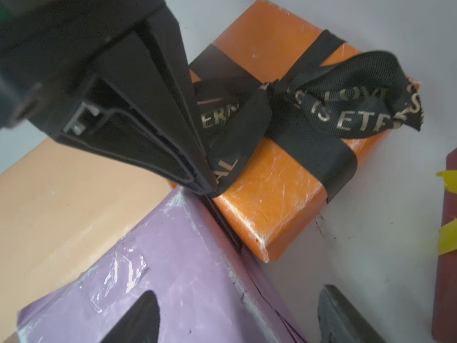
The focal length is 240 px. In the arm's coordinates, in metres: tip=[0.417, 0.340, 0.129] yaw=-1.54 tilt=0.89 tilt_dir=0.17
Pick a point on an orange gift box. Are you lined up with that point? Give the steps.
Orange gift box: pixel (270, 201)
Spot straight below the gripper: (229, 292)
Error right in the picture: about 0.025 m
Error up in the picture: about 0.046 m
Picture right, in the arm's axes = (cos(yaw), sin(yaw)) = (cos(-1.54), sin(-1.54)) = (0.031, -1.000)
Picture up, in the arm's axes = (-sin(yaw), cos(yaw)) = (1.000, 0.031)
Move = error right * picture right + error up * picture up = 0.025 * (0.031, -1.000) + 0.046 * (1.000, 0.031) = (0.047, -0.024) m
Target = tip + move = (0.417, 0.340) + (0.047, -0.024) = (0.464, 0.316) m
Length of the move = sqrt(0.047^2 + (-0.024)^2) = 0.053 m
Lined up (within 0.02 m)? 0.053 >= 0.02, so no
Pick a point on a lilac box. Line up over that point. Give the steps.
Lilac box: pixel (196, 294)
Spot straight below the gripper: (229, 292)
Error right in the picture: about -0.019 m
Error up in the picture: about -0.001 m
Picture right, in the arm's axes = (cos(yaw), sin(yaw)) = (cos(-1.54), sin(-1.54)) = (0.031, -1.000)
Picture up, in the arm's axes = (-sin(yaw), cos(yaw)) = (1.000, 0.031)
Move = error right * picture right + error up * picture up = -0.019 * (0.031, -1.000) + (-0.001) * (1.000, 0.031) = (-0.002, 0.019) m
Target = tip + move = (0.417, 0.340) + (-0.002, 0.019) = (0.415, 0.359) m
Length of the move = sqrt((-0.002)^2 + 0.019^2) = 0.019 m
Already lined up (within 0.02 m)? 0.019 < 0.02, so yes
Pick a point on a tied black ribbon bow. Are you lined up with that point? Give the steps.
Tied black ribbon bow: pixel (326, 104)
Spot straight below the gripper: (229, 292)
Error right in the picture: about 0.062 m
Error up in the picture: about 0.096 m
Picture right, in the arm's axes = (cos(yaw), sin(yaw)) = (cos(-1.54), sin(-1.54)) = (0.031, -1.000)
Picture up, in the arm's axes = (-sin(yaw), cos(yaw)) = (1.000, 0.031)
Move = error right * picture right + error up * picture up = 0.062 * (0.031, -1.000) + 0.096 * (1.000, 0.031) = (0.098, -0.059) m
Target = tip + move = (0.417, 0.340) + (0.098, -0.059) = (0.515, 0.281) m
Length of the move = sqrt(0.098^2 + (-0.059)^2) = 0.114 m
Lined up (within 0.02 m)? 0.114 >= 0.02, so no
